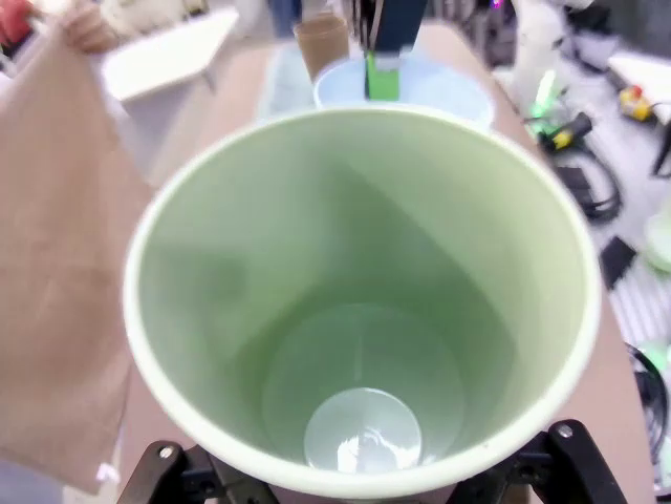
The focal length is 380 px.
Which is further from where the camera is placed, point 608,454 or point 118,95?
point 118,95

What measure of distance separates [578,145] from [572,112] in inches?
4.27

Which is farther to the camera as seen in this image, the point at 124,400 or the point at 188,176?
the point at 124,400

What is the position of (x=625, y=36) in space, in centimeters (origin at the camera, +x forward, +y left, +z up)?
(203.5, -235.3, 196.1)

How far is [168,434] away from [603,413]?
18.51 inches

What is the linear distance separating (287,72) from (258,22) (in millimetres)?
3698

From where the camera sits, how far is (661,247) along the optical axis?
20.19 inches

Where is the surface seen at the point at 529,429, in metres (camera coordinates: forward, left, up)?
(0.061, -0.035, -0.029)

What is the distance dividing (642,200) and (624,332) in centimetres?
34.8

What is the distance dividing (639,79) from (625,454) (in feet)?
3.629

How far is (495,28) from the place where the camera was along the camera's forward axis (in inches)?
104.66

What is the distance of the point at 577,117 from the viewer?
0.726 m

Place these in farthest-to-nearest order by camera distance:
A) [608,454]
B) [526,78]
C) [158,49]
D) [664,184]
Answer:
[158,49] > [526,78] > [664,184] > [608,454]

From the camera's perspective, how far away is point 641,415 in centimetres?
29.8

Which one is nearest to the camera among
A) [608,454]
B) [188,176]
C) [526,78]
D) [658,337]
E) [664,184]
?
[188,176]

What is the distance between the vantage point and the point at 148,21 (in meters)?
3.078

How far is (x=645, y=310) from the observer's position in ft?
1.646

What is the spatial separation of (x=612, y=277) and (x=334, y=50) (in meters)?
0.590

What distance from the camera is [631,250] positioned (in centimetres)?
55.6

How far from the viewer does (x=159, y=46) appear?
3.762ft

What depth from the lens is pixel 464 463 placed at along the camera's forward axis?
0.198 ft

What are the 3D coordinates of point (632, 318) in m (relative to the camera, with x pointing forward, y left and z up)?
(0.499, -0.485, -0.076)

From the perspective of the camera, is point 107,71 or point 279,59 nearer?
point 279,59
